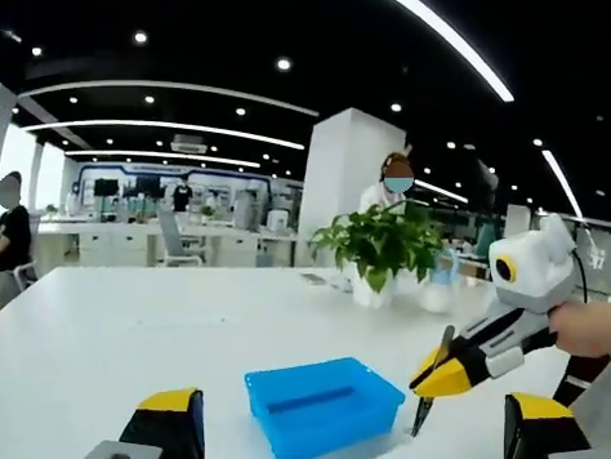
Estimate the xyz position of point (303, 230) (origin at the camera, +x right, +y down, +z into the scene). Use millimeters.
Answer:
(-27, 10, 3829)

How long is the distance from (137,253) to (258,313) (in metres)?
2.14

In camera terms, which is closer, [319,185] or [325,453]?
[325,453]

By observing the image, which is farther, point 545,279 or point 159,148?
point 159,148

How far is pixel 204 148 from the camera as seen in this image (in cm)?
514.8

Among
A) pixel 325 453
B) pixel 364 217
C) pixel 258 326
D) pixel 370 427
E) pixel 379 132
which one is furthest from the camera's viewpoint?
pixel 379 132

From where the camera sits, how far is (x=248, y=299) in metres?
0.75

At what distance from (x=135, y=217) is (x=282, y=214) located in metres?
3.09

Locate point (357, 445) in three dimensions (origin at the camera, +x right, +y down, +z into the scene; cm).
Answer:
(4.9, 24.7, 23.7)

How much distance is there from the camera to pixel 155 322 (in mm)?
510

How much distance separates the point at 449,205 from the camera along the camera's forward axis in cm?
453.6

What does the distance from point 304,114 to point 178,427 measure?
174.16 inches

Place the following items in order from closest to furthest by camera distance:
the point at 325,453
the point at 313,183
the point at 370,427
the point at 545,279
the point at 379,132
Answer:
the point at 545,279 < the point at 325,453 < the point at 370,427 < the point at 379,132 < the point at 313,183

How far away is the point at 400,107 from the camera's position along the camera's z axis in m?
3.12

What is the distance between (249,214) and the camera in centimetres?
338.9

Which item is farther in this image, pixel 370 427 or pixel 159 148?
pixel 159 148

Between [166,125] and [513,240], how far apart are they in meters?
5.42

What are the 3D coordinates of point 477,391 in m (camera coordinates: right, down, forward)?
(0.281, 0.270, 0.328)

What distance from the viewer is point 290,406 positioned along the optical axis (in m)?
0.30

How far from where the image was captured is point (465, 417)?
0.875 feet

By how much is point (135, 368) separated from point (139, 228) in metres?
2.30

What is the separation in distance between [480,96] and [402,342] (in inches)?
117.45

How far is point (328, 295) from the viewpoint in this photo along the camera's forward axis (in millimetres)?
879
